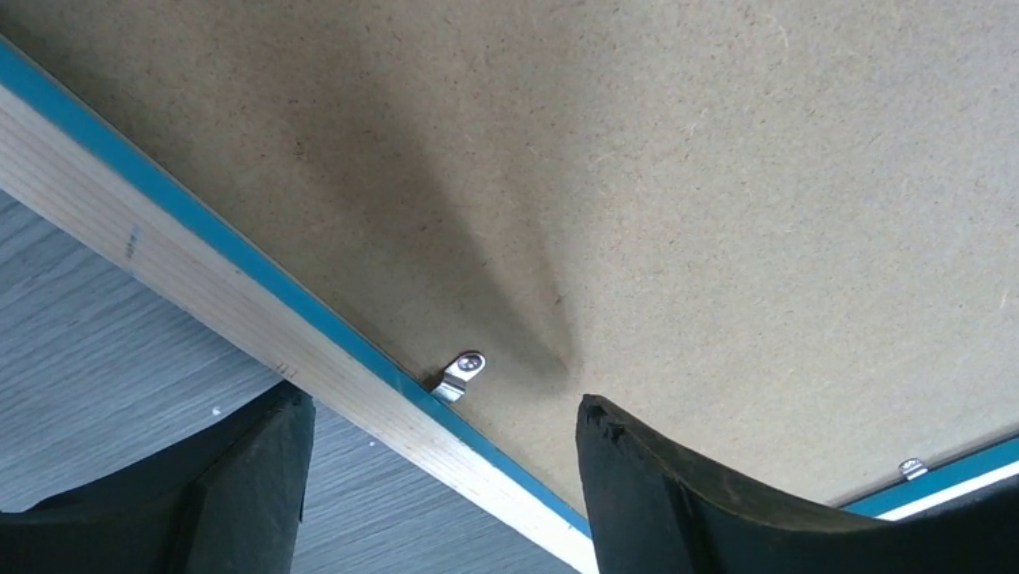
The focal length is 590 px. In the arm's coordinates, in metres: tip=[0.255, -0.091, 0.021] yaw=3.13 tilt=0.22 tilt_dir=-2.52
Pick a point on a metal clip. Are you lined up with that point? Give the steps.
Metal clip: at (461, 371)
Going straight down, the gripper lands at: (440, 373)
Error right in the image ≈ 0.006 m
Error up in the image ≈ 0.000 m
Image right, in the arm's axes = (cos(yaw), sin(yaw)) = (cos(3.13), sin(3.13)) = (-1.000, 0.012)
Image up, in the arm's axes = (-sin(yaw), cos(yaw)) = (-0.012, -1.000)
Move = error right * image right + error up * image up = 0.006 * (-1.000, 0.012) + 0.000 * (-0.012, -1.000) = (-0.006, 0.000) m
Goal = tip + move = (0.255, -0.091) + (-0.006, 0.000) = (0.249, -0.091) m
Length of the move = sqrt((-0.006)^2 + 0.000^2) = 0.006 m
Lined up (within 0.02 m)? 0.006 < 0.02, so yes
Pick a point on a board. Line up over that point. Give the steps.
Board: at (699, 205)
Going straight down, the gripper lands at: (440, 373)
Error right in the image ≈ 0.059 m
Error up in the image ≈ 0.046 m
Image right, in the arm's axes = (cos(yaw), sin(yaw)) = (cos(3.13), sin(3.13)) = (-1.000, 0.012)
Image up, in the arm's axes = (-sin(yaw), cos(yaw)) = (-0.012, -1.000)
Move = error right * image right + error up * image up = 0.059 * (-1.000, 0.012) + 0.046 * (-0.012, -1.000) = (-0.060, -0.045) m
Goal = tip + move = (0.255, -0.091) + (-0.060, -0.045) = (0.195, -0.136) m
Length of the move = sqrt((-0.060)^2 + (-0.045)^2) = 0.075 m
Lined up to begin with (within 0.02 m)? 0.075 >= 0.02, so no
